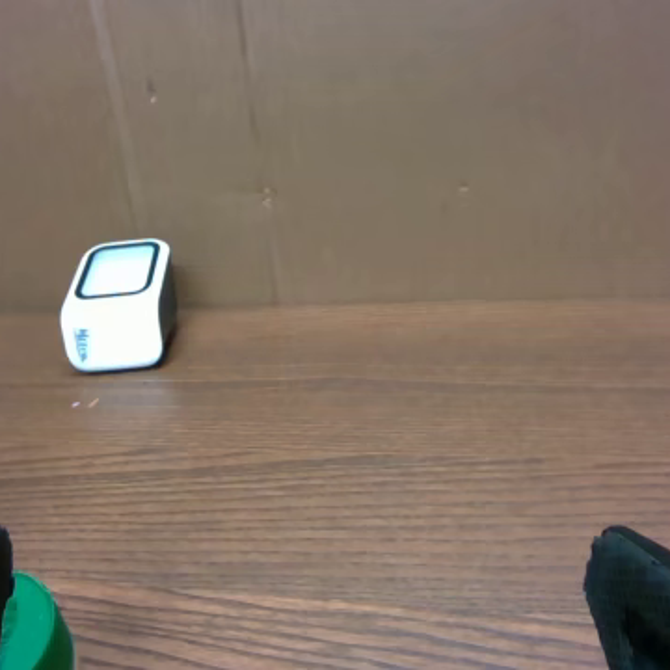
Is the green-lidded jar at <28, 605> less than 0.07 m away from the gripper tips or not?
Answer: No
